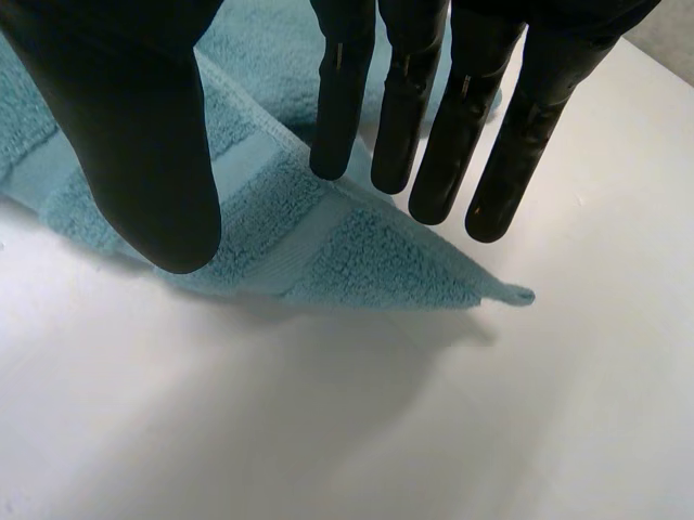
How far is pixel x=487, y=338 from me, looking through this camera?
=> Roughly 191 mm.
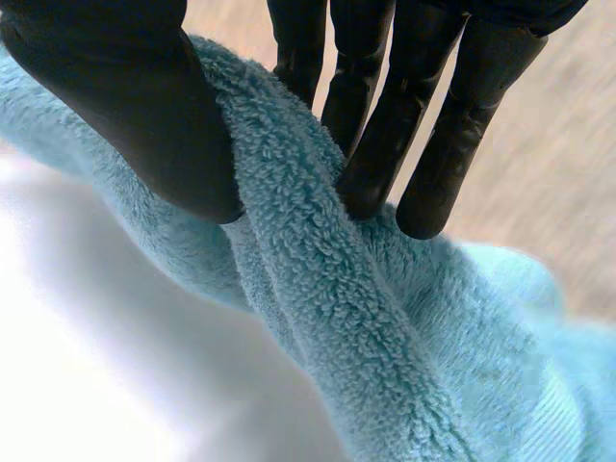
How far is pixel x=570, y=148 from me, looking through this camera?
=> Roughly 499 mm.
